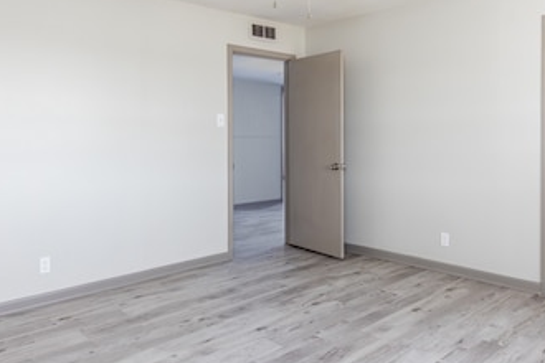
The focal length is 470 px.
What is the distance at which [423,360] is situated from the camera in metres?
2.68

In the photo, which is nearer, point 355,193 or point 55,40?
point 55,40

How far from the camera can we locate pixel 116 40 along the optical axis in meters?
3.90

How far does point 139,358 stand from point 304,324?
107cm

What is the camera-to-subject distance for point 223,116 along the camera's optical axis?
184 inches

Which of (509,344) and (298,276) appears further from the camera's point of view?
(298,276)

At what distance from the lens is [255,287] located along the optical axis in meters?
3.97

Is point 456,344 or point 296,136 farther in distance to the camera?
point 296,136

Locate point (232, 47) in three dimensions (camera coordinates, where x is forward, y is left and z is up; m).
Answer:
(4.66, 0.40, 1.36)

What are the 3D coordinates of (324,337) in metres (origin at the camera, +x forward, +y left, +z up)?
(3.00, -0.33, -0.97)

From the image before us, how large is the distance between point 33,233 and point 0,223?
0.24 metres

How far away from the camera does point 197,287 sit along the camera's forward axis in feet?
13.1

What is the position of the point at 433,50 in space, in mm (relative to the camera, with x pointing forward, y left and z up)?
(4177, -1475, 1205)

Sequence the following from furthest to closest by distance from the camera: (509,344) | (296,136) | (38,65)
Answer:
(296,136)
(38,65)
(509,344)

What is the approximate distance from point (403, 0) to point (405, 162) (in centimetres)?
152

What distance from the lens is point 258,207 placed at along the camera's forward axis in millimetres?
8744

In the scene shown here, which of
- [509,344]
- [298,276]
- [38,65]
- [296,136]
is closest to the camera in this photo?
[509,344]

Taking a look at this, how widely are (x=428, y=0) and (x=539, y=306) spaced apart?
271 cm

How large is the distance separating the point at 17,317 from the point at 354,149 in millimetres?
3340

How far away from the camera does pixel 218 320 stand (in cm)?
329

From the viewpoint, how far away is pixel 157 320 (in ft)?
10.8

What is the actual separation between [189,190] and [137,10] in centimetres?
167

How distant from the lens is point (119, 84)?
3948 mm
